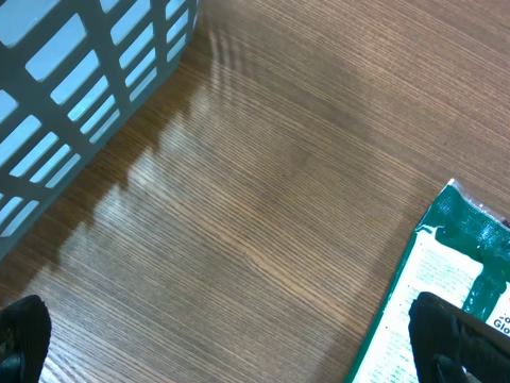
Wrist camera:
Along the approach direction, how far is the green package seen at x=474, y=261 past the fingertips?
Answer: 13.7 cm.
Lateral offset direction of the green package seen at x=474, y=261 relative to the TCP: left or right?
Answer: Going by the photo, right.
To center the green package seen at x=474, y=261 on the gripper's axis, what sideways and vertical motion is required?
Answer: Go 18.3 cm right and 8.7 cm down.
